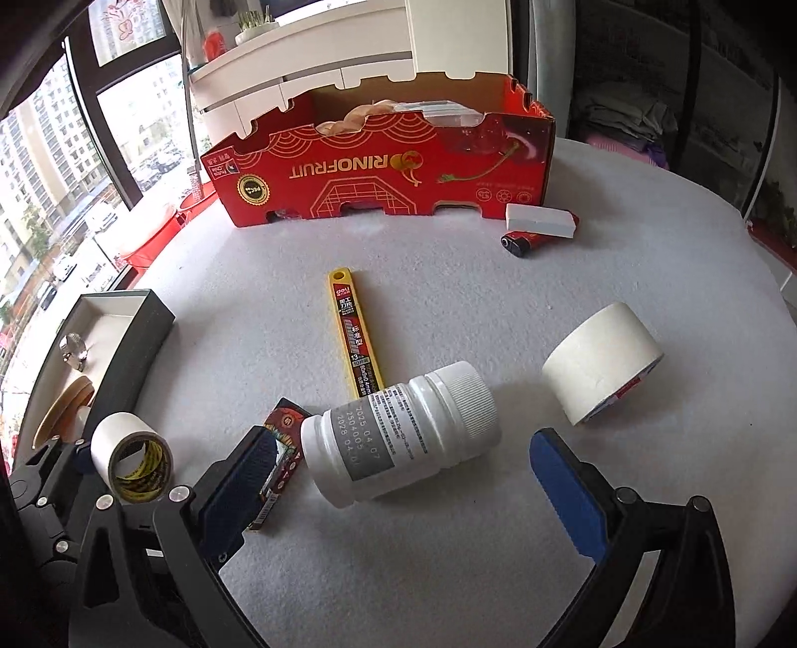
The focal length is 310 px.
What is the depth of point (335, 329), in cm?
17.8
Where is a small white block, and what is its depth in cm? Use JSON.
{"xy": [532, 219], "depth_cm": 18.7}
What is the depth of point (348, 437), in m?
0.099
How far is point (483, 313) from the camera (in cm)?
17.1
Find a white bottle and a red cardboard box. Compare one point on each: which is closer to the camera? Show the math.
White bottle: pixel (394, 437), depth: about 9.9 cm
Red cardboard box: pixel (402, 165), depth: about 19.5 cm
Compare the depths: 9.9 < 19.5
Closer: white bottle
